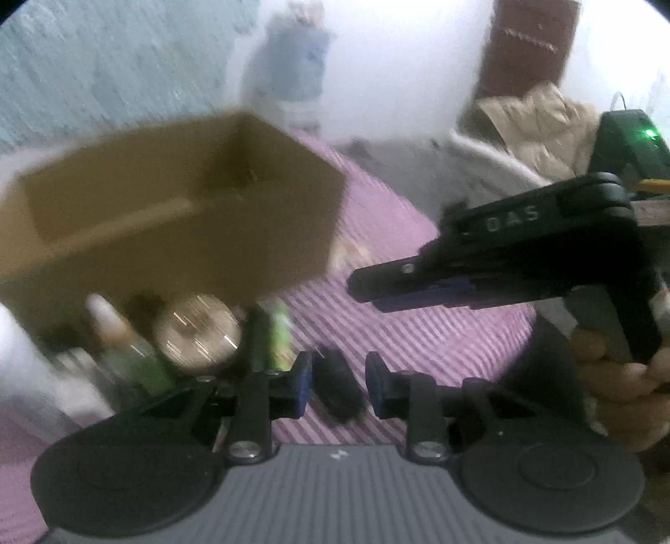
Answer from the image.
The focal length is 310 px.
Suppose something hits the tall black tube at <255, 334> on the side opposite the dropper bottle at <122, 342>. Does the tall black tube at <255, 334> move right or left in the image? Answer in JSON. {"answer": "left"}
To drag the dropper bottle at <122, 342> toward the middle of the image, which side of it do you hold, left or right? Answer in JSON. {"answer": "right"}
